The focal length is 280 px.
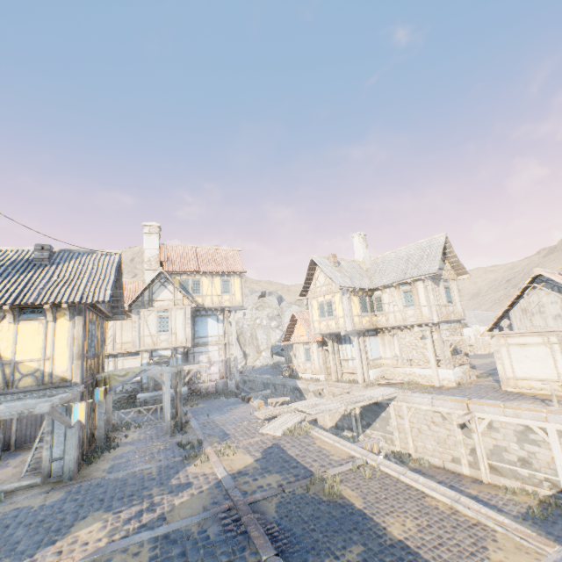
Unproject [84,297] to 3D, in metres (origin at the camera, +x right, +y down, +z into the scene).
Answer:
(-7.31, 0.60, 10.46)

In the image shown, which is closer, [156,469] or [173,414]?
[156,469]

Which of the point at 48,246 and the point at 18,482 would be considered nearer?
the point at 18,482

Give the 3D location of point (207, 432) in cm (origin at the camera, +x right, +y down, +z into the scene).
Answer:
(-337, 697, 1292)

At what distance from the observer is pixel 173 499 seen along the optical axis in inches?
295

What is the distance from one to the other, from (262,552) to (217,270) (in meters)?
20.4

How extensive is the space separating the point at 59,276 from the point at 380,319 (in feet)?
64.2

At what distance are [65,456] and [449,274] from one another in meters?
23.2

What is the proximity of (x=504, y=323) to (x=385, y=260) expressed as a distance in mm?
9401

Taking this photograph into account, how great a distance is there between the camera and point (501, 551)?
484 centimetres

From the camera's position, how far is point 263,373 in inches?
1310

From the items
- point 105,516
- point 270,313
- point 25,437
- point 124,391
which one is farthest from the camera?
point 270,313

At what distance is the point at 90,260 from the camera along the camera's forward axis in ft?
42.4

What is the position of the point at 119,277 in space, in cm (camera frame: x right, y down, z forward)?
(-854, -21, 1490)

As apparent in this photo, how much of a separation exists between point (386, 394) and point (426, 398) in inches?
79.1

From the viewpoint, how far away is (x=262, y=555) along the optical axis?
16.9ft

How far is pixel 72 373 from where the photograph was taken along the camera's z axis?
10.0 meters

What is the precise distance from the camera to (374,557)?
499 centimetres

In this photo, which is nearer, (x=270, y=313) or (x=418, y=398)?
(x=418, y=398)

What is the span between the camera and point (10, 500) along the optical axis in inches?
324

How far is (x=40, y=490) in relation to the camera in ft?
28.6

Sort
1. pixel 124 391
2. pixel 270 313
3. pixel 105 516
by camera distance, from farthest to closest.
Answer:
pixel 270 313 > pixel 124 391 > pixel 105 516

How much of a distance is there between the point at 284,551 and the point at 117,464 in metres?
7.84
